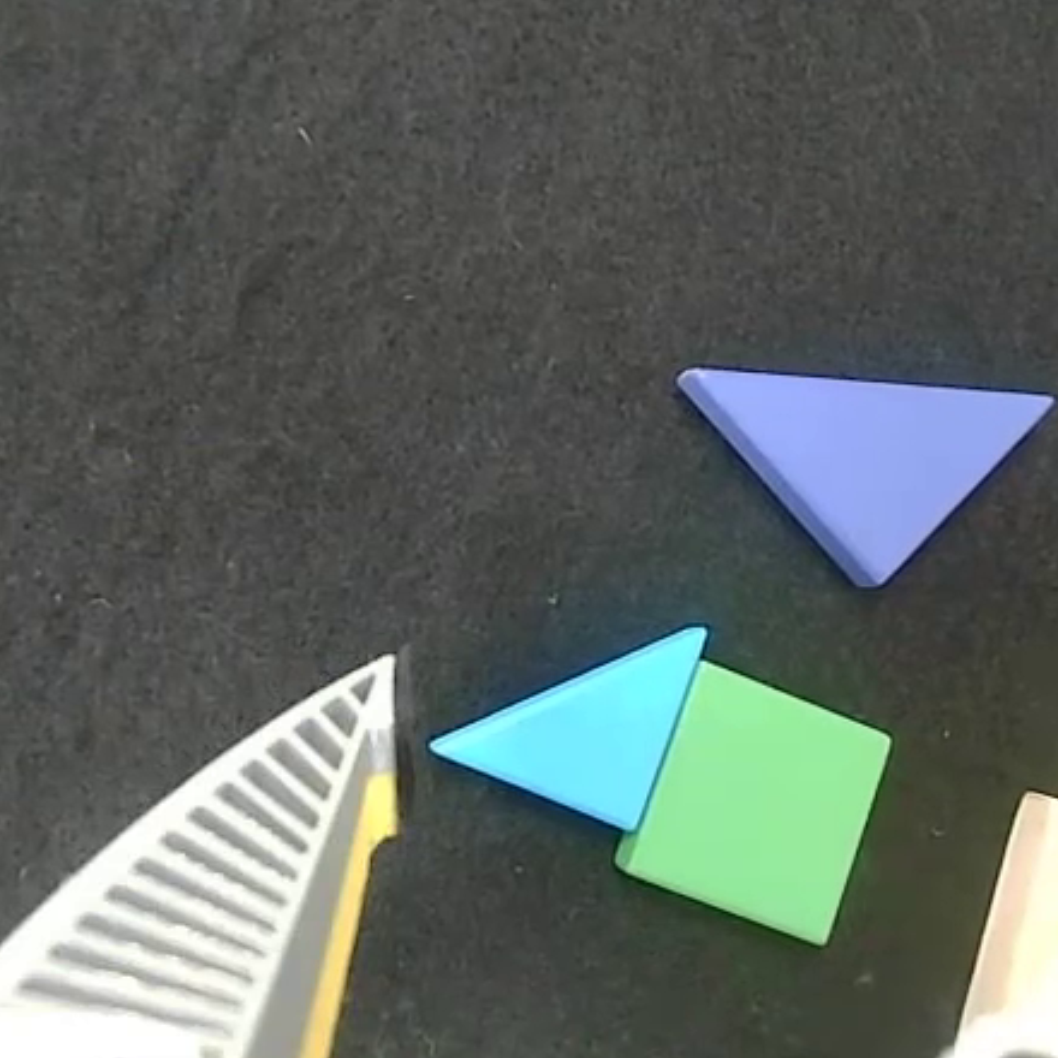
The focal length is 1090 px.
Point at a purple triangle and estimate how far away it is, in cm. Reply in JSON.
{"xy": [876, 458], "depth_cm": 17.9}
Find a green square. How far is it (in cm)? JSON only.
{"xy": [756, 797], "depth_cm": 16.9}
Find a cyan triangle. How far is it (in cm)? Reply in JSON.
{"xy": [587, 727], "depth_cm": 16.6}
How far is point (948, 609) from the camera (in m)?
0.186
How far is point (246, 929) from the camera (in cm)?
9.2
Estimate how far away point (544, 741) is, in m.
0.165
